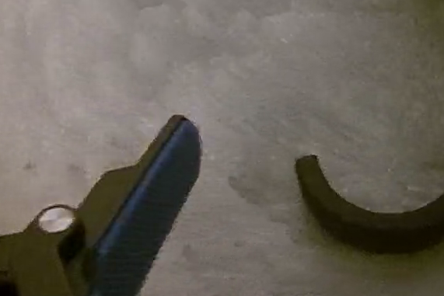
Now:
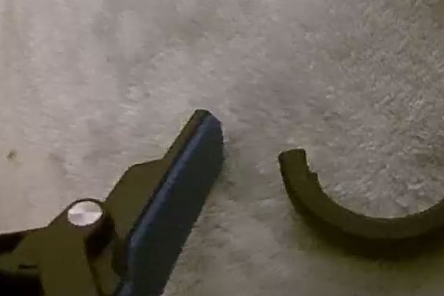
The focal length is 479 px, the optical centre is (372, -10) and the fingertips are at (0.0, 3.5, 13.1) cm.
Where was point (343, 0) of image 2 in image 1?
[344, 22]
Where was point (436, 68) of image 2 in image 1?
[430, 82]
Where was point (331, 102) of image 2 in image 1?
[337, 114]
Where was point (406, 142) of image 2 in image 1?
[406, 148]
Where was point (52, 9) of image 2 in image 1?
[65, 27]
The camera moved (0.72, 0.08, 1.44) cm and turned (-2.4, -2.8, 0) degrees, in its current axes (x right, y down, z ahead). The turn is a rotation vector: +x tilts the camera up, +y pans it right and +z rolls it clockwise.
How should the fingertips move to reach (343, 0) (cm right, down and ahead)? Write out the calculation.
Same point in image 1: (344, 22)
Lens distortion: small
Corrected for the turn = (344, 22) rotated by (2.4, 2.8, 0) degrees = (367, 2)
Parallax in x = 367 − 343 = 24 px
Pixels from centre = 367 − 372 = -5 px
Depth = (focal length × move right − pixels from centre × move ahead) ÷ parallax = (479 × 0.72 − (-5) × 1.44) ÷ 24 = (344.88 − (-7.2)) ÷ 24 = 352.08 ÷ 24 = 14.7 cm
Right of the camera = (x − centre x) × depth ÷ focal length = (343 − 372) × 14.7 ÷ 479 = -0.9 cm
Down from the camera = (y − centre y) × depth ÷ focal length = (0 − (-10)) × 14.7 ÷ 479 = 0.3 cm
Offset = (right, down, depth) − fingertips = (-0.9, 0.3, 14.7) − (0.0, 3.5, 13.1) = (-0.9, -3.2, 1.6) cm
Between the fingers? no
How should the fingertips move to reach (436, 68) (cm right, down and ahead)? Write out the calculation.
Same point in image 1: (430, 82)
Lens distortion: small
Corrected for the turn = (430, 82) rotated by (2.4, 2.8, 0) degrees = (453, 62)
Parallax in x = 453 − 436 = 17 px
Pixels from centre = 453 − 372 = 81 px
Depth = (focal length × move right − pixels from centre × move ahead) ÷ parallax = (479 × 0.72 − 81 × 1.44) ÷ 17 = (344.88 − 116.64) ÷ 17 = 228.24 ÷ 17 = 13.4 cm
Right of the camera = (x − centre x) × depth ÷ focal length = (436 − 372) × 13.4 ÷ 479 = 1.8 cm
Down from the camera = (y − centre y) × depth ÷ focal length = (68 − (-10)) × 13.4 ÷ 479 = 2.2 cm
Offset = (right, down, depth) − fingertips = (1.8, 2.2, 13.4) − (0.0, 3.5, 13.1) = (1.8, -1.3, 0.3) cm
Between the fingers? maybe
